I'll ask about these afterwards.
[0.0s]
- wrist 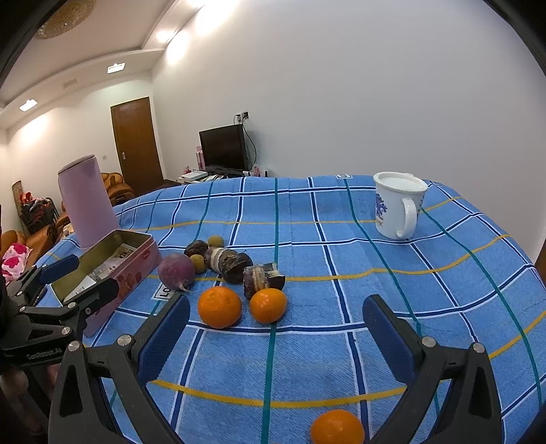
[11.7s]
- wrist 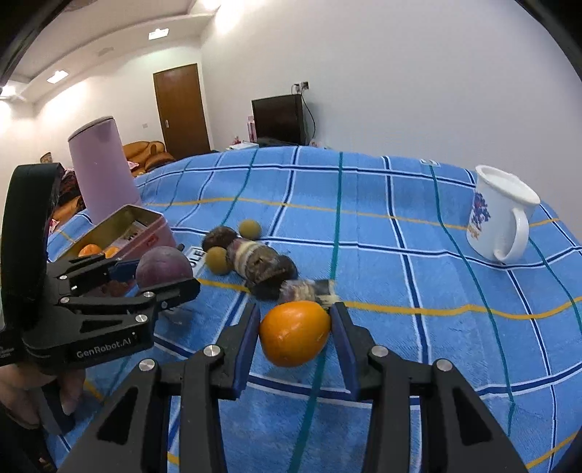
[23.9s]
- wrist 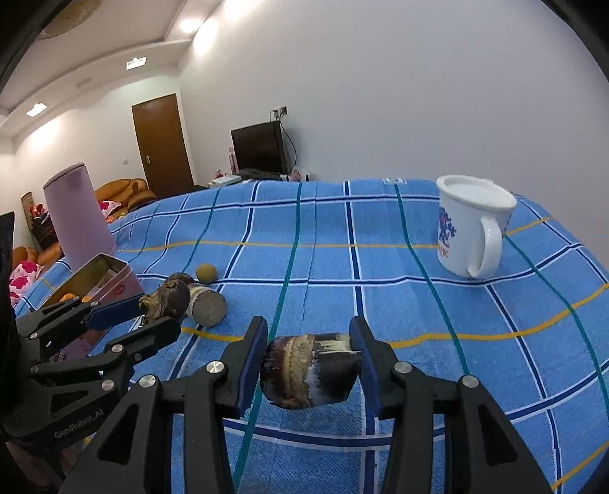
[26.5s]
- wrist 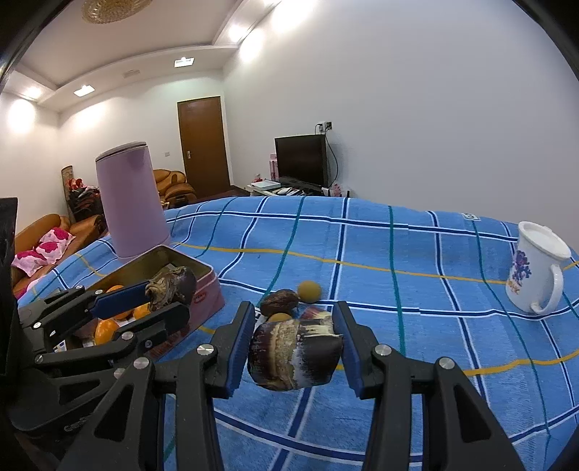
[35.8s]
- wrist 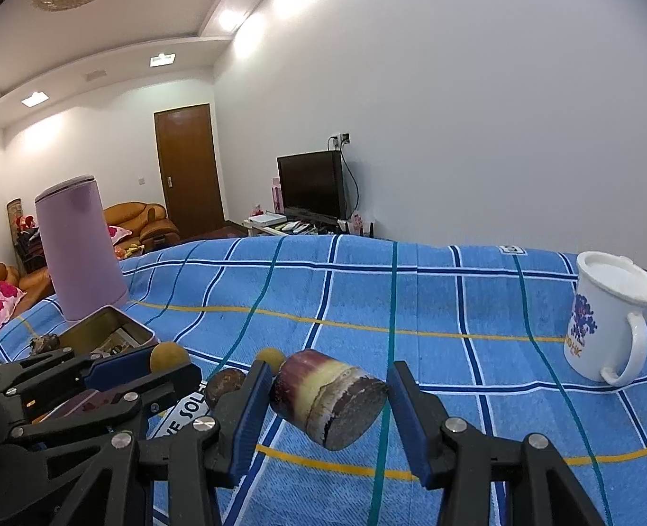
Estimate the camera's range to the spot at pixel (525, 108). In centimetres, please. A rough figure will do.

roughly 84 cm

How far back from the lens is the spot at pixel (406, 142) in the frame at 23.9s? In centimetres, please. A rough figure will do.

roughly 109 cm

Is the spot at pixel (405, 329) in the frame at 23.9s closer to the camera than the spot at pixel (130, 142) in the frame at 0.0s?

yes

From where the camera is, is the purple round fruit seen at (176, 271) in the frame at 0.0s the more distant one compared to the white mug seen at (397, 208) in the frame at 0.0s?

no

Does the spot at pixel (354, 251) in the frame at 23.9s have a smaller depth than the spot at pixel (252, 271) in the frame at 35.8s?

yes

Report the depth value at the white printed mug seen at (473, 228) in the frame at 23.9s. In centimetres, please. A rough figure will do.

roughly 19 cm

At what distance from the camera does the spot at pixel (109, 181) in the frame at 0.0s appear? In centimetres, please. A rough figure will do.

roughly 275 cm

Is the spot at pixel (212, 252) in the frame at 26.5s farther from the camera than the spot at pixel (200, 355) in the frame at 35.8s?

yes

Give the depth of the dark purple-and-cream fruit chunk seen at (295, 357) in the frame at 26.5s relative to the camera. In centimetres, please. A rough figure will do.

roughly 9 cm

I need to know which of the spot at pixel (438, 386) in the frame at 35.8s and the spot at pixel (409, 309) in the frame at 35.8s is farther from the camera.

the spot at pixel (409, 309) in the frame at 35.8s

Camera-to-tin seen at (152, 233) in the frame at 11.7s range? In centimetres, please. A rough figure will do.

roughly 22 cm

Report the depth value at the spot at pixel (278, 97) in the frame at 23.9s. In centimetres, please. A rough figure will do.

roughly 162 cm

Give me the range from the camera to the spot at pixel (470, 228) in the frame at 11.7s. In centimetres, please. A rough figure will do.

roughly 22 cm

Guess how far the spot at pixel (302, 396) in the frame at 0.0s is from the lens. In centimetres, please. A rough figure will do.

roughly 13 cm

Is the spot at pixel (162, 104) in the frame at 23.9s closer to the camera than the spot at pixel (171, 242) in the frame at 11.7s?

no

